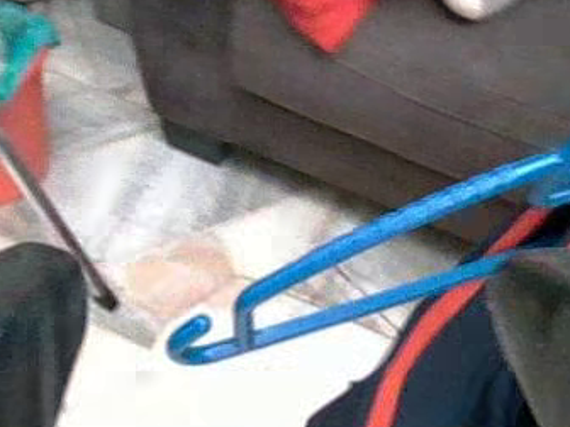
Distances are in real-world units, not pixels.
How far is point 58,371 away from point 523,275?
0.066 metres

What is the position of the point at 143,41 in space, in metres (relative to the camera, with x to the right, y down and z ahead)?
(-0.232, -0.282, 1.122)

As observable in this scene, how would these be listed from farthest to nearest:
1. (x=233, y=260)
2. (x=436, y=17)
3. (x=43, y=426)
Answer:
(x=233, y=260) > (x=436, y=17) > (x=43, y=426)

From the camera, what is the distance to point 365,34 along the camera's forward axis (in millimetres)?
915

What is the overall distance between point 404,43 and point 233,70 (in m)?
0.280

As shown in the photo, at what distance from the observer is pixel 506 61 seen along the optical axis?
877 millimetres

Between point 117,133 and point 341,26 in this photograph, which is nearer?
point 341,26

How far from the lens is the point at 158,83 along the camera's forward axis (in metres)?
1.165

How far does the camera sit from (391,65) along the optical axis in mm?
914

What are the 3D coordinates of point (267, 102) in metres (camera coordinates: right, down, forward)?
(-0.028, -0.174, 1.082)

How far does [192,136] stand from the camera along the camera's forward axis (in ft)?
4.019

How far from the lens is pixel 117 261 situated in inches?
42.91

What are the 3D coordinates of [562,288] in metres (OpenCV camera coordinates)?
(0.035, 0.010, 0.089)

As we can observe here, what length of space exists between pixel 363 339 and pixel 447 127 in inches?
13.23

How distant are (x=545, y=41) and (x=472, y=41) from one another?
0.317ft

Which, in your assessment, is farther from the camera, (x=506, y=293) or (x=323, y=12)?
(x=323, y=12)

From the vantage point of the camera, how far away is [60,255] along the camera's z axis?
9.6cm

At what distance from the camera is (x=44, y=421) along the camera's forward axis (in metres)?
0.084

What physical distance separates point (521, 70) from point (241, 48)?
387 millimetres

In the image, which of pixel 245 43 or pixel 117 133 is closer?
pixel 245 43

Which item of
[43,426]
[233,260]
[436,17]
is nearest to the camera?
[43,426]

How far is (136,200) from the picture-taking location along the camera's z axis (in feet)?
3.895

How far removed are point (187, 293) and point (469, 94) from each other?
0.505 meters
